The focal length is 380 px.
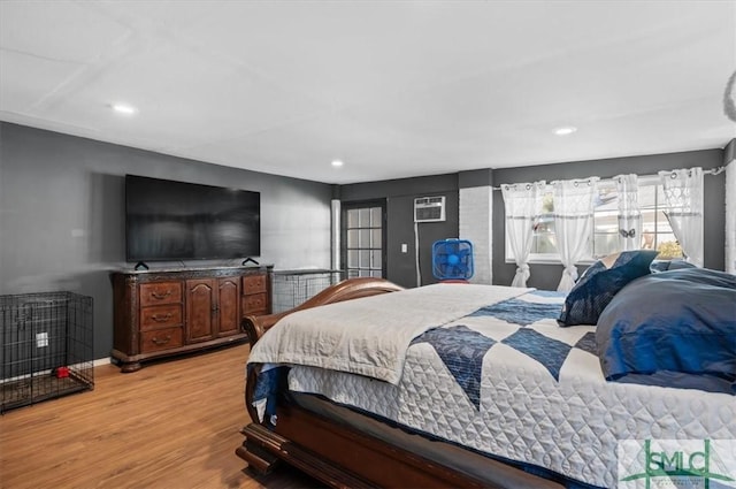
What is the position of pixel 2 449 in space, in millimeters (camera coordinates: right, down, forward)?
(-2153, 1207, 2219)

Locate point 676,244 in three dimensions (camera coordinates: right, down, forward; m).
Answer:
(3.43, 0.00, 4.18)

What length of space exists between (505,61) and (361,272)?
15.4 feet

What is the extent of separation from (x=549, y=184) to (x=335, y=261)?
3.56m

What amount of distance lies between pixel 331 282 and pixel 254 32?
4882mm

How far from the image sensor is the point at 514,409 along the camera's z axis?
127 cm

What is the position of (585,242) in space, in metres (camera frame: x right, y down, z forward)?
(2.65, -0.03, 4.58)

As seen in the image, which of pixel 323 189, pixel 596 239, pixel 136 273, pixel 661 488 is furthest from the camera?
pixel 323 189

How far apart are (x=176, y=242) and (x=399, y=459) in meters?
3.69

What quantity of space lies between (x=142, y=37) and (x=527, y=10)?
186cm

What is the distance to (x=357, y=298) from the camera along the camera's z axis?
2.70m

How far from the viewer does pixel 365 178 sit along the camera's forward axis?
6.02 metres

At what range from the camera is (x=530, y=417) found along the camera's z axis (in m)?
1.24

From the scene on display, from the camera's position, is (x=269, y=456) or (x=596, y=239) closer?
(x=269, y=456)

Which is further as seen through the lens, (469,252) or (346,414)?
(469,252)

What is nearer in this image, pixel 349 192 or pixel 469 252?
pixel 469 252

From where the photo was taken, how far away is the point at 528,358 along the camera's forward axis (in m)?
1.33

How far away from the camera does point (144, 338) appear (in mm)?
3688

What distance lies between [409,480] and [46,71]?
2.97 meters

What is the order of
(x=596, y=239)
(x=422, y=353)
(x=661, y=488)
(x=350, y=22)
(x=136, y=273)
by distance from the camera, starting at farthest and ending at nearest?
1. (x=596, y=239)
2. (x=136, y=273)
3. (x=350, y=22)
4. (x=422, y=353)
5. (x=661, y=488)

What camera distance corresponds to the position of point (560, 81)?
2.39 m

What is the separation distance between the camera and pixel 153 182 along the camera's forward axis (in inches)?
160

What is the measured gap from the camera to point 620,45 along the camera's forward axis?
196cm
